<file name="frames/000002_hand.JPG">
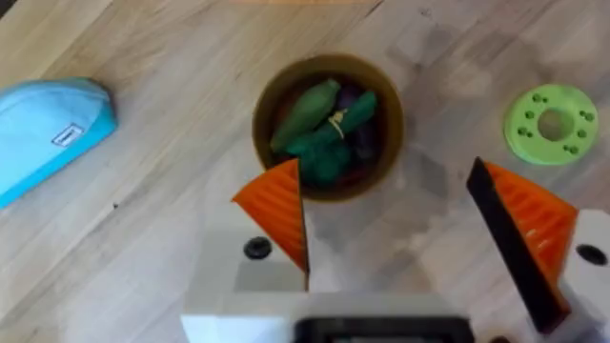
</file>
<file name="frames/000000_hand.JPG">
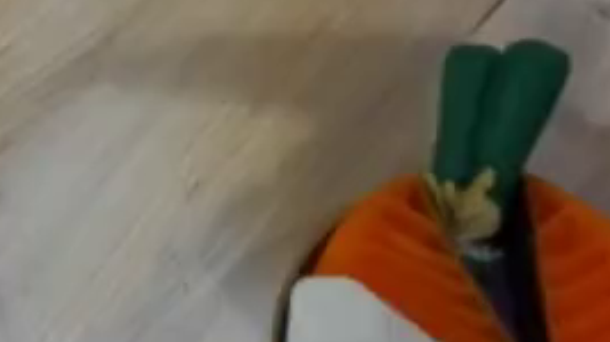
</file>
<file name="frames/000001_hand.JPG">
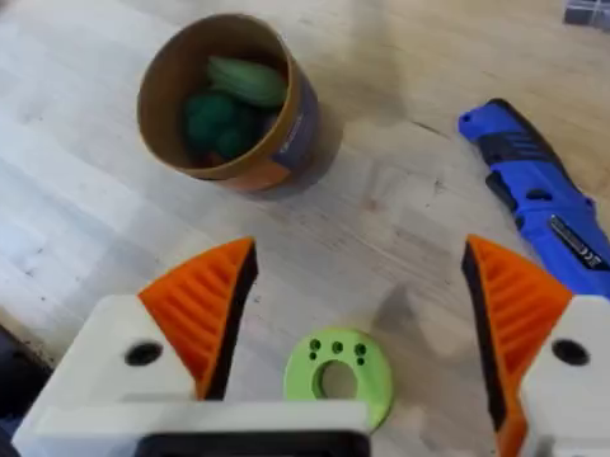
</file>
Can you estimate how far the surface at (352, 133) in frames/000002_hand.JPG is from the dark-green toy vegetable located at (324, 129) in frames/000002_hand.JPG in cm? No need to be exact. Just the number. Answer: 4
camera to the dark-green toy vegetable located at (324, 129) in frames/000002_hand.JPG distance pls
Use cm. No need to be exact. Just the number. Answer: 33
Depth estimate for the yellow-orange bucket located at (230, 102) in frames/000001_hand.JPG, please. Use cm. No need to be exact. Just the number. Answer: 41
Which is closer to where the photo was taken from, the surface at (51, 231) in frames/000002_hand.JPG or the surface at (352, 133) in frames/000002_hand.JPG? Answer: surface at (352, 133) in frames/000002_hand.JPG
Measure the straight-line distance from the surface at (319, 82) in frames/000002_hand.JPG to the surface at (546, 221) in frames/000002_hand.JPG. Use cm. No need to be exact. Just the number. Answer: 26
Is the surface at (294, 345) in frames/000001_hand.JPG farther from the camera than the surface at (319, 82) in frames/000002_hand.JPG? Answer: yes
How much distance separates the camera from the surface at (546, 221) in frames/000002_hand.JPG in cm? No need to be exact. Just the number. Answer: 13
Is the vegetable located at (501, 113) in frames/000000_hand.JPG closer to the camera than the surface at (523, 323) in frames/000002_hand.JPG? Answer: yes
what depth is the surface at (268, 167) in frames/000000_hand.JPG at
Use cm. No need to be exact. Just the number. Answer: 42
